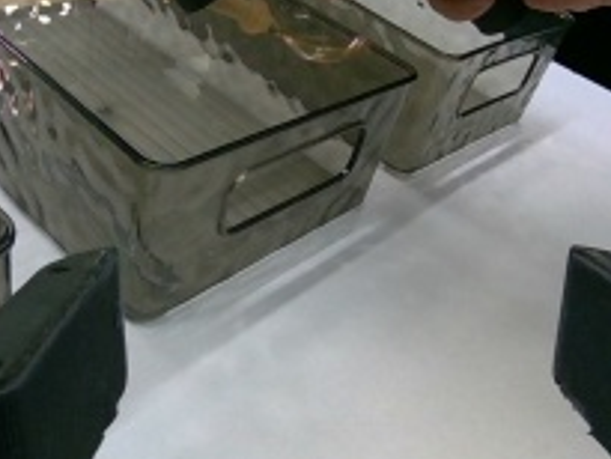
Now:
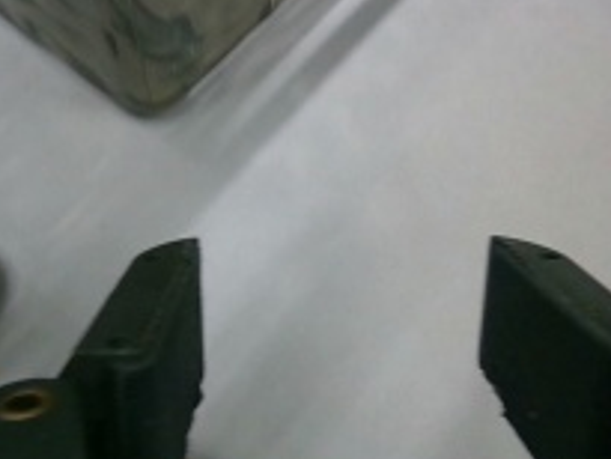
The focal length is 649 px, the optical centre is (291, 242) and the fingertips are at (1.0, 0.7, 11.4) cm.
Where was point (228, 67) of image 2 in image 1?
[195, 302]
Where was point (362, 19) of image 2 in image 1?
[288, 291]
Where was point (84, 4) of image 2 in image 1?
[119, 245]
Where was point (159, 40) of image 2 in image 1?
[157, 275]
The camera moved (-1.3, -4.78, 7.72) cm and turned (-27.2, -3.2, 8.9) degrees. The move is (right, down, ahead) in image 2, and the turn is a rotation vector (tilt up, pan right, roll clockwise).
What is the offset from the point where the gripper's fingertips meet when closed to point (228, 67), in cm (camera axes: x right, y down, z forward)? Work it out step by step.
Match in image 1: (195, 302)
Lens distortion: small
Corrected for the turn = (195, 302) rotated by (27.2, 3.2, -8.9) degrees = (213, -4)
Parallax in y = -4 − 67 = -71 px
Pixels from centre = -4 − 242 = -246 px
Depth = (focal length × move down − pixels from centre × move ahead) / parallax = (649 × (-4.78) − (-246) × 7.72) / (-71) = (-3102.22 − (-1899.12)) / (-71) = -1203.1 / (-71) = 16.9 cm
Right of the camera = (x − centre x) × depth / focal length = (228 − 291) × 16.9 / 649 = -1.6 cm
Down from the camera = (y − centre y) × depth / focal length = (67 − 242) × 16.9 / 649 = -4.6 cm
Offset = (right, down, depth) − fingertips = (-1.6, -4.6, 16.9) − (1.0, 0.7, 11.4) = (-2.6, -5.3, 5.5) cm
If I closed now, would that point be between the fingertips? no
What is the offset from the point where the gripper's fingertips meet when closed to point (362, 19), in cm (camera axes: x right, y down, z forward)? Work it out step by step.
Match in image 1: (288, 291)
Lens distortion: small
Corrected for the turn = (288, 291) rotated by (27.2, 3.2, -8.9) degrees = (309, -34)
Parallax in x = 309 − 362 = -53 px
Pixels from centre = 309 − 291 = 18 px
Depth = (focal length × move right − pixels from centre × move ahead) / parallax = (649 × (-1.3) − 18 × 7.72) / (-53) = (-843.7 − 138.96) / (-53) = -982.66 / (-53) = 18.5 cm
Right of the camera = (x − centre x) × depth / focal length = (362 − 291) × 18.5 / 649 = 2.0 cm
Down from the camera = (y − centre y) × depth / focal length = (19 − 242) × 18.5 / 649 = -6.4 cm
Offset = (right, down, depth) − fingertips = (2.0, -6.4, 18.5) − (1.0, 0.7, 11.4) = (1.0, -7.1, 7.1) cm
If I closed now, would that point be between the fingertips? no
